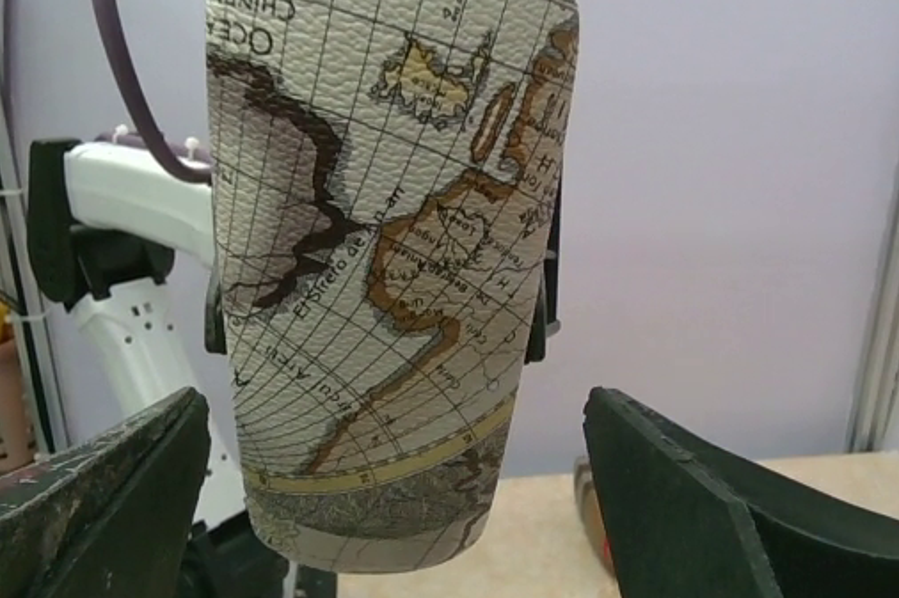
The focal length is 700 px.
Input: What's the distance to the grey map-printed oblong case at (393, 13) from the camera position? [millimetres]
Output: I'd estimate 101 millimeters.
